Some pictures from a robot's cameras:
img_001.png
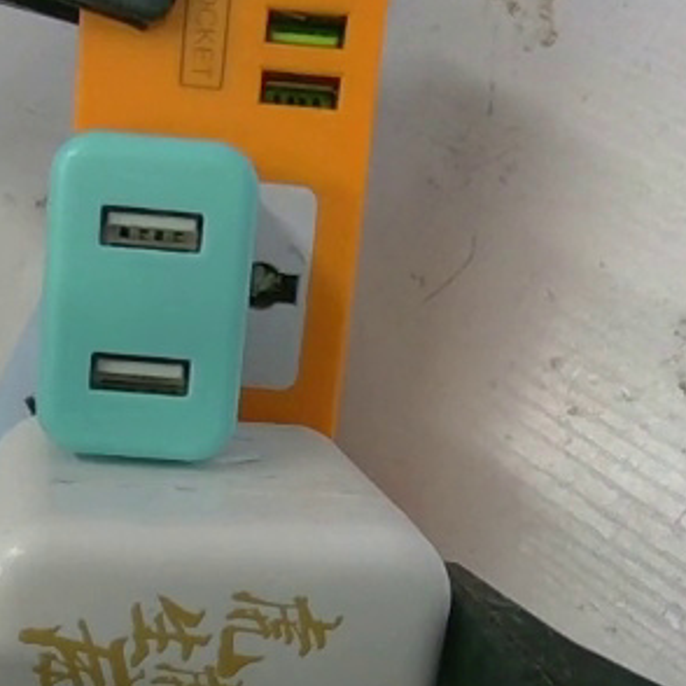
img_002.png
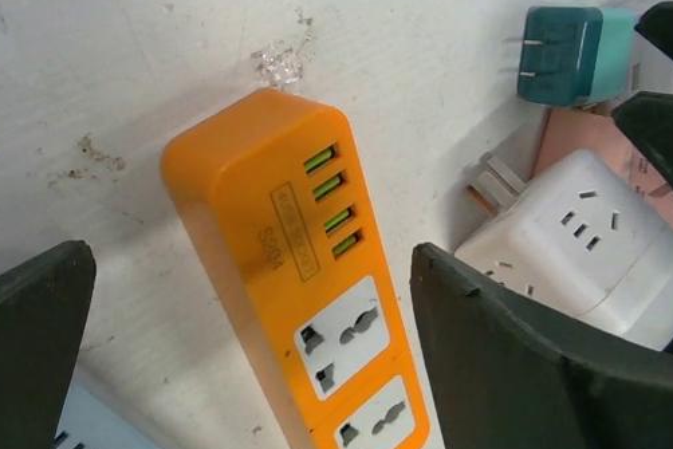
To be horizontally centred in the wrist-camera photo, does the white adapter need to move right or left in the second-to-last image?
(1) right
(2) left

1

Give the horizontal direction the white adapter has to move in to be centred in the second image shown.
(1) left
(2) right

1

